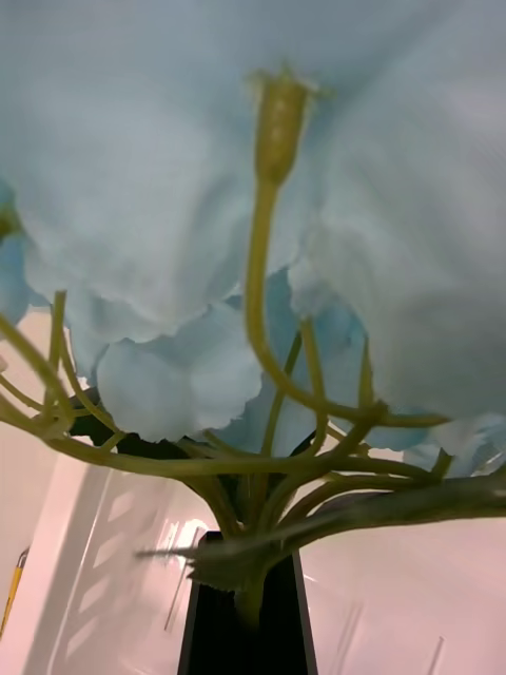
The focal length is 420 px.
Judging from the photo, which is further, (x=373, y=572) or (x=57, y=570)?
(x=373, y=572)

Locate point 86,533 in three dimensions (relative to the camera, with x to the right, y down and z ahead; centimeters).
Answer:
(-8.2, 9.8, 20.6)

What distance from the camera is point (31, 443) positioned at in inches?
12.35

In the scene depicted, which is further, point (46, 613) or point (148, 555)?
point (148, 555)

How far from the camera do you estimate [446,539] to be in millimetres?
246

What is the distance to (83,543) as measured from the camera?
0.664 ft

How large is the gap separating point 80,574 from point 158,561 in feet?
0.268

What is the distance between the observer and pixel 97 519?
214 millimetres

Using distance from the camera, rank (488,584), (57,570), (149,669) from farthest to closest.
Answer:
1. (149,669)
2. (488,584)
3. (57,570)

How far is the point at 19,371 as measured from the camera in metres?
0.319

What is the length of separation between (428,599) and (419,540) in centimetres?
3.5

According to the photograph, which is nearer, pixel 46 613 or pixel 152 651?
pixel 46 613

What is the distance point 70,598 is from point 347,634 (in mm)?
169

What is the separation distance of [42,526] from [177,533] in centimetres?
10.5

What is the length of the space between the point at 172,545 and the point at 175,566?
0.046 ft

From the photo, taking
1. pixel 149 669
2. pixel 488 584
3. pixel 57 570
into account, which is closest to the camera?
pixel 57 570

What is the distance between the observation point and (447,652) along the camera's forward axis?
0.243 metres

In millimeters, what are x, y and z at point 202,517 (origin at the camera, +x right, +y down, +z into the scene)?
(-32, 119, 273)

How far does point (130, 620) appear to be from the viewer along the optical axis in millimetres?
275

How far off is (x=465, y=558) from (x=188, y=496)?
0.174 meters

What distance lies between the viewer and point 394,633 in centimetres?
25.0

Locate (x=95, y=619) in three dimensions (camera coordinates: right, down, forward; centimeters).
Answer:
(-9.3, 16.9, 24.4)

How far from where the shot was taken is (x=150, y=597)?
0.911 feet
